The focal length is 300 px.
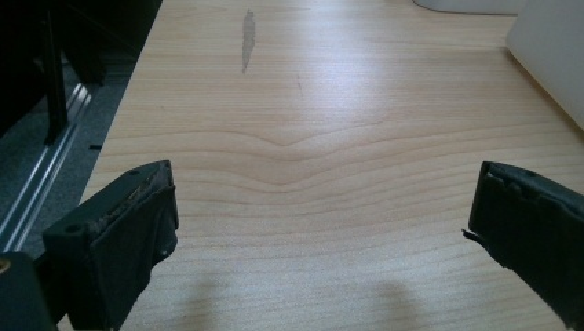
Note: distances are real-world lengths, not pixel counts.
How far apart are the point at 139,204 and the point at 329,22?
1.039 feet

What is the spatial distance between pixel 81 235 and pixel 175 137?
0.524ft

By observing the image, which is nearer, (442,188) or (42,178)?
(442,188)

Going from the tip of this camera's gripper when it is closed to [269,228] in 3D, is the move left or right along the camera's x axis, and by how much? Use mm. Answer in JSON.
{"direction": "left", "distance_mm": 23}

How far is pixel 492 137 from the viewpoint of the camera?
0.225 meters

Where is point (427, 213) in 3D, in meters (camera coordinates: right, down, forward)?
(0.082, 0.029, 0.178)

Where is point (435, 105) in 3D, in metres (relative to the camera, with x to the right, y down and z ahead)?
(0.120, -0.049, 0.245)

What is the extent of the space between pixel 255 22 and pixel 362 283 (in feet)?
0.922

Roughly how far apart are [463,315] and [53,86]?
103.5 centimetres

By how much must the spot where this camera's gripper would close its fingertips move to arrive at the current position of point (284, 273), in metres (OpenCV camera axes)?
(-0.014, 0.048, 0.037)

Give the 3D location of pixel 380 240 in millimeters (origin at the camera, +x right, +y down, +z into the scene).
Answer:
(50, 42, 164)

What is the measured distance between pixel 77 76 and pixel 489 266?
132.8cm

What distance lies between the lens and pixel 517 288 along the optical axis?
0.496ft

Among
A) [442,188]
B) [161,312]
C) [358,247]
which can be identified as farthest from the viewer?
[442,188]

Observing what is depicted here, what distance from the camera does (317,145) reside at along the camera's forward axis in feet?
0.684

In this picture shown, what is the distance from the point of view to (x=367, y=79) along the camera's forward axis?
264mm

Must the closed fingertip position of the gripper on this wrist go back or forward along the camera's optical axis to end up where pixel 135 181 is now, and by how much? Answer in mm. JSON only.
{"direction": "back", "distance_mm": 39}

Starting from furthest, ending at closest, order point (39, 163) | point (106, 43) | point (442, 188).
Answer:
point (106, 43), point (39, 163), point (442, 188)

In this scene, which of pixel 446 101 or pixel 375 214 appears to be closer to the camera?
pixel 375 214

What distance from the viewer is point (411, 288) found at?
14.8cm

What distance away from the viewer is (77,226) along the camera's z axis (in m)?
0.056

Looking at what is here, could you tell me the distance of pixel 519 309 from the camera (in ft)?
0.475

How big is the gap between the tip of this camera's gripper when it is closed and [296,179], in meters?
0.076

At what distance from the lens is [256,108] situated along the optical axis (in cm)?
23.0

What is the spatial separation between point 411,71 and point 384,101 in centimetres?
5.8

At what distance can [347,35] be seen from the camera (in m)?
0.313

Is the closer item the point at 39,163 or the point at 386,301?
the point at 386,301
